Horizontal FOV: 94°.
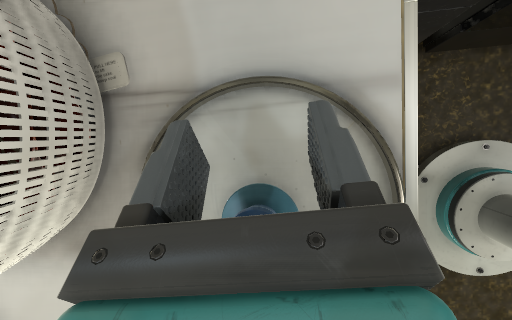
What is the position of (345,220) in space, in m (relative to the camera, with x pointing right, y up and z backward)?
(0.024, -0.016, -0.063)

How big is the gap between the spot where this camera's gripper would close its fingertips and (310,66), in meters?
0.090

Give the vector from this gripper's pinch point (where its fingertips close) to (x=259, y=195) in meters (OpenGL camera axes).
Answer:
(0.004, -0.037, -0.036)

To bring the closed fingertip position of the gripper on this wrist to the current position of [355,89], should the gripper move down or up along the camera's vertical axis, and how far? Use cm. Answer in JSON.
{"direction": "up", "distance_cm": 4.1}

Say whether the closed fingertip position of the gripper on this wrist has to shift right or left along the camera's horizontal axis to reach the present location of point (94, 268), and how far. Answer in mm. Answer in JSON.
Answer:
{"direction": "left", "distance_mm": 43}

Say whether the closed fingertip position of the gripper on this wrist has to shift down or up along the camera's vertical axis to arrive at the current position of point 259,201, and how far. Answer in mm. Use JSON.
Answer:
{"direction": "down", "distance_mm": 41}

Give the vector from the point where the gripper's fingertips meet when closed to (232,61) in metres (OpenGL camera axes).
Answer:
(-0.017, 0.066, -0.058)

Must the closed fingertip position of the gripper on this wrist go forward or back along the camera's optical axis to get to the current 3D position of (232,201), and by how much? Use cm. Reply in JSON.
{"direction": "forward", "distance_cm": 3.9}

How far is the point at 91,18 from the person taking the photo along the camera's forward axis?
199 mm

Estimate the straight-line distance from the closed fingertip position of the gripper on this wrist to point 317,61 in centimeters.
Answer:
9.4

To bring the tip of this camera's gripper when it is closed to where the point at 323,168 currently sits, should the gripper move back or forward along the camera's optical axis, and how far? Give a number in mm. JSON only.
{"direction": "back", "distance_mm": 40}

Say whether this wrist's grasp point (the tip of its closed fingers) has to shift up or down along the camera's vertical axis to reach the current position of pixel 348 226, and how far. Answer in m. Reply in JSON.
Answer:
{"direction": "down", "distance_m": 0.029}

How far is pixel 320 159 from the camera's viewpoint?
9.4 cm

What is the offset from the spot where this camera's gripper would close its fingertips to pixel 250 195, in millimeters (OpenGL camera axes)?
(-2, -37, -36)

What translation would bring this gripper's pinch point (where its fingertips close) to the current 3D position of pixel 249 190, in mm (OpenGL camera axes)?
(-3, -33, -36)

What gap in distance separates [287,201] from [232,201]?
39 millimetres

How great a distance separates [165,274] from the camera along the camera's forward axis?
61 mm

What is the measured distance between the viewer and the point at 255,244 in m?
0.063
